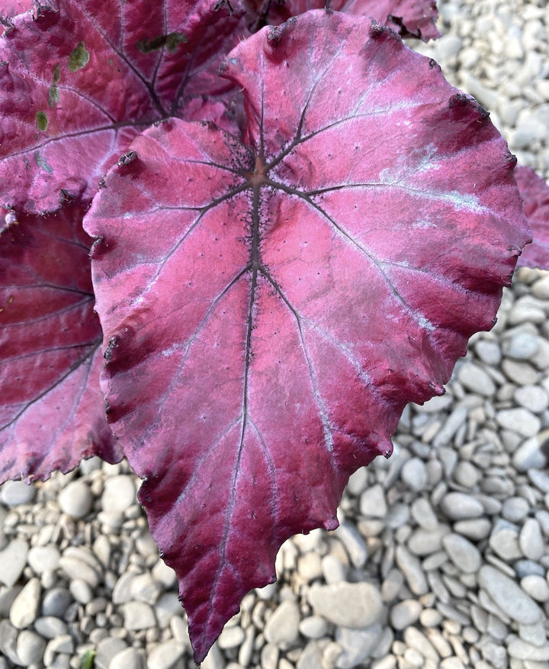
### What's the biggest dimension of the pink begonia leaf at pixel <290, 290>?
0.16 metres.

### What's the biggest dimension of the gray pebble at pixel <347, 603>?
0.03 metres.

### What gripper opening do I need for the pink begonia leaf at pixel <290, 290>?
0.10 metres.

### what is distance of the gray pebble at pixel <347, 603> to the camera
0.31 metres.

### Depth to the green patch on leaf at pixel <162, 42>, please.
0.25 metres.

